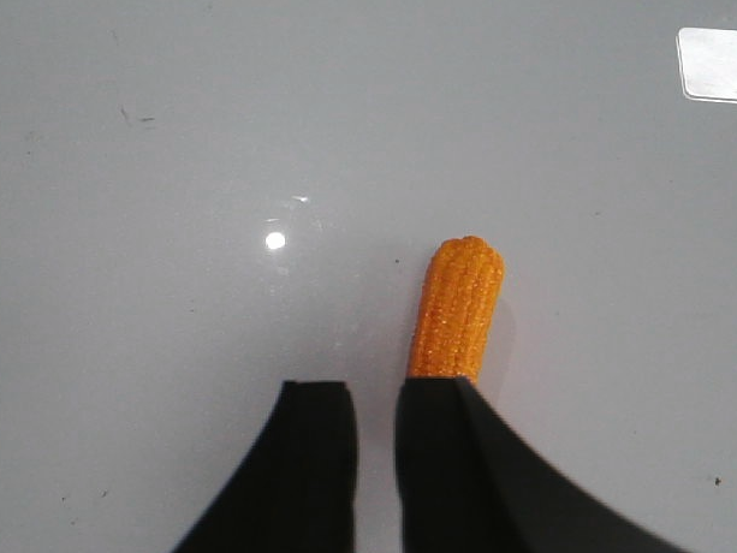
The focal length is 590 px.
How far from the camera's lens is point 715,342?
1.215 feet

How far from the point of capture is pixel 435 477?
0.304 ft

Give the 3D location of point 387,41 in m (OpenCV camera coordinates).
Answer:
(0.016, -0.199, 0.500)

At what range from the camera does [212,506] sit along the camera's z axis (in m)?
0.084

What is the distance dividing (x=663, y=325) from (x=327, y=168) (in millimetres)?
251

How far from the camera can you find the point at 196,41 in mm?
508

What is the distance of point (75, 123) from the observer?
470 mm

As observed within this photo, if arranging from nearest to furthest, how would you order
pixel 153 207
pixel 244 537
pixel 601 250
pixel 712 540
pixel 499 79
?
pixel 244 537 → pixel 712 540 → pixel 601 250 → pixel 153 207 → pixel 499 79

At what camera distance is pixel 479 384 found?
14.30 inches

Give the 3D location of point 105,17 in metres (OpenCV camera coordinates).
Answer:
(-0.235, -0.231, 0.526)

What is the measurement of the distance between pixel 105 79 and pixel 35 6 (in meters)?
0.127

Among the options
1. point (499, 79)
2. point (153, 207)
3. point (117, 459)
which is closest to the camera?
point (117, 459)

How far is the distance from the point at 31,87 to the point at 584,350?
0.476 m

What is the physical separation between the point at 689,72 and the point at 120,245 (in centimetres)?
45.3

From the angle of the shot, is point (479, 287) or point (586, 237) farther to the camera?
point (586, 237)

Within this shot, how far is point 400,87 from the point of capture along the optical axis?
18.73 inches

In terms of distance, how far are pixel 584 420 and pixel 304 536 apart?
0.311 metres

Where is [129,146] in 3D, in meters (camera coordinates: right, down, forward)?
(-0.186, -0.101, 0.458)

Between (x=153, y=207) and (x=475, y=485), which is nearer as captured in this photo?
(x=475, y=485)

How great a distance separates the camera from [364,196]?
0.429m

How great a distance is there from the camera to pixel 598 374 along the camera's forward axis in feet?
1.193

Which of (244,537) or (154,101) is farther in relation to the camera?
(154,101)

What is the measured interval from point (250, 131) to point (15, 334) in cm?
21.7
